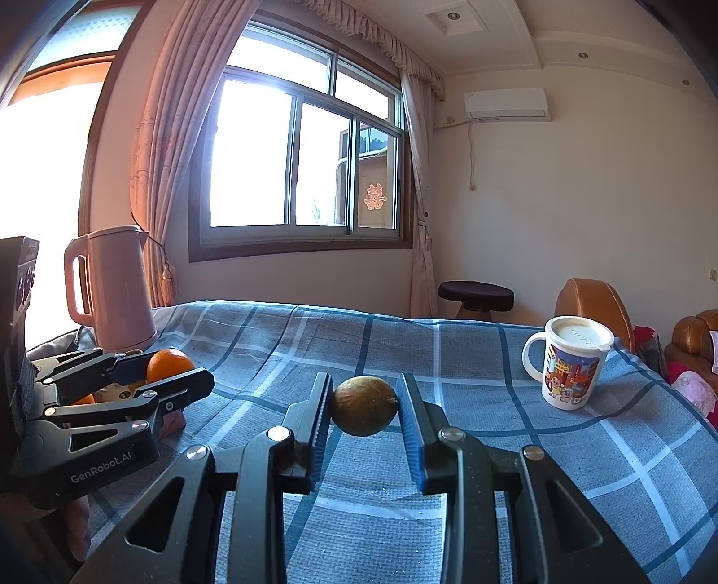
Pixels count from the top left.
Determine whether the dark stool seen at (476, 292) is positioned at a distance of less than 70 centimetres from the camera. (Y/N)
N.
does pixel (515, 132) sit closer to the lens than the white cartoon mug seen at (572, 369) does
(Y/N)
N.
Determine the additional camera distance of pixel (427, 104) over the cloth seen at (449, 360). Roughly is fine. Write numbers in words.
One hundred sixty-two centimetres.
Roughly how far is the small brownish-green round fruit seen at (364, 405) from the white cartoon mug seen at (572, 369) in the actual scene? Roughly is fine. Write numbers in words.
Twenty-eight centimetres.
